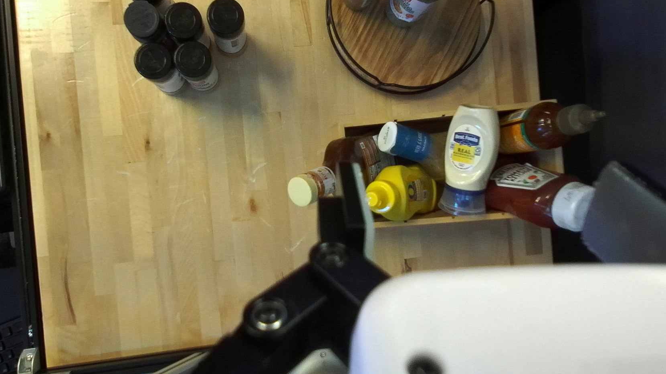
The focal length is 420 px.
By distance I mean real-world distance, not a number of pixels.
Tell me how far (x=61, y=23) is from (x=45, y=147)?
6.98 inches

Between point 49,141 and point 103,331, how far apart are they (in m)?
0.280

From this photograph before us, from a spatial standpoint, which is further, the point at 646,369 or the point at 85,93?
the point at 85,93

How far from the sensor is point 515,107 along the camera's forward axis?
548 mm

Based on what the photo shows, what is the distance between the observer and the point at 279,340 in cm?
10.1

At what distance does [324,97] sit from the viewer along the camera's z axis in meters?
0.626

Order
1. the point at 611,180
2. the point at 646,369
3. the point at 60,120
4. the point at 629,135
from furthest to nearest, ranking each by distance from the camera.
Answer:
the point at 629,135, the point at 60,120, the point at 611,180, the point at 646,369

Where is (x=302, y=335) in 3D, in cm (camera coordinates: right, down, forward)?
(-0.8, 3.8, 10.9)

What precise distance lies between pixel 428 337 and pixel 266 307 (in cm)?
4.2

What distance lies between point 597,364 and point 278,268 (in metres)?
0.575

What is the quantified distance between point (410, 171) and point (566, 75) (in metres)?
0.496

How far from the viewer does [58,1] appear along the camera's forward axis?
55.7 centimetres

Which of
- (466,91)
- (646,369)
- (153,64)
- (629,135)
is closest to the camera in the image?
(646,369)

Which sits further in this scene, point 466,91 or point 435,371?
point 466,91

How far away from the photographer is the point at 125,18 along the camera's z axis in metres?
0.471

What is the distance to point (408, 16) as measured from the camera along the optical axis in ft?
1.871

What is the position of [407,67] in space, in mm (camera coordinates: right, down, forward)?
(109, -176, 618)

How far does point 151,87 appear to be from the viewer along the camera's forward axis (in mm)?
583

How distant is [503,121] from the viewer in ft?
1.799

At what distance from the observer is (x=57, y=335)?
0.575m

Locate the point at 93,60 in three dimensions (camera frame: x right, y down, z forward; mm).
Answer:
(-338, -179, 568)

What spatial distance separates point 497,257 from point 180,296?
484 millimetres

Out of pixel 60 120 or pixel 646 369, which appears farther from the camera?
pixel 60 120
